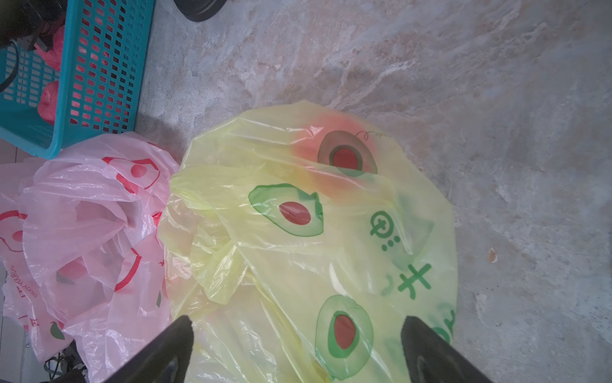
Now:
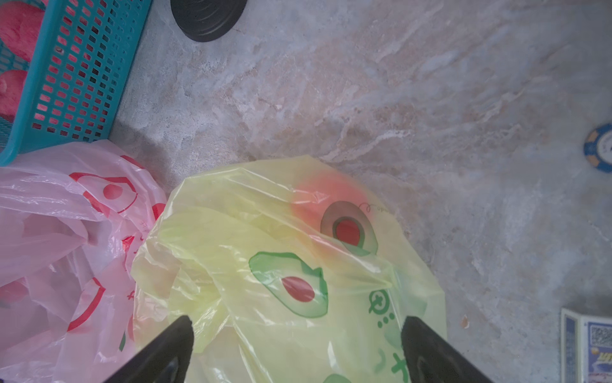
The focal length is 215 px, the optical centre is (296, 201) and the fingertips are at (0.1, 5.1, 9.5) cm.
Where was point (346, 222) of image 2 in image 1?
[343, 151]
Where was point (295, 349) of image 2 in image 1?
[297, 272]
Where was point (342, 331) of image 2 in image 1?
[340, 249]
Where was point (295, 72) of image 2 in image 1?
[290, 27]
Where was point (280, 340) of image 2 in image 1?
[282, 264]
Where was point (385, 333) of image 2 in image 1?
[391, 256]
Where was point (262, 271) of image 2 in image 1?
[261, 203]
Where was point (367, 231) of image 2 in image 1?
[365, 157]
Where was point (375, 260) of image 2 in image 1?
[372, 179]
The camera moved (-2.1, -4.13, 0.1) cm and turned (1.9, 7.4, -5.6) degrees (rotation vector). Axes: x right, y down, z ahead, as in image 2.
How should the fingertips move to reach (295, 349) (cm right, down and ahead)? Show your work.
Same point in image 1: (297, 272)
Lens distortion: small
Corrected for the turn = (297, 272) rotated by (-1.9, -7.4, 5.6) degrees = (262, 279)
Disparity in y = 279 - 349 = -70 px
Pixels from centre = 279 - 201 = 78 px
Depth = (focal length × move down - pixels from centre × move ahead) / disparity = (215 × (-4.13) - 78 × 0.1) / (-70) = (-887.95 - 7.8) / (-70) = -895.75 / (-70) = 12.8 cm
Right of the camera ≈ -0.1 cm
Down from the camera ≈ 8.2 cm
Offset = (right, down, depth) - fingertips = (-0.1, 8.2, 12.8) - (0.1, 5.1, 9.5) = (-0.2, 3.1, 3.3) cm
Between the fingers? no
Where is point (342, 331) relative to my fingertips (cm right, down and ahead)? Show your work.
Same point in image 1: (340, 249)
Lens distortion: small, but non-square pixels can throw off triangulation
Depth by eye ≈ 13.0 cm
Right of the camera ≈ 2.8 cm
Down from the camera ≈ 7.3 cm
Offset = (right, down, depth) - fingertips = (2.8, 7.3, 13.0) - (0.1, 5.1, 9.5) = (2.7, 2.2, 3.5) cm
Between the fingers? no
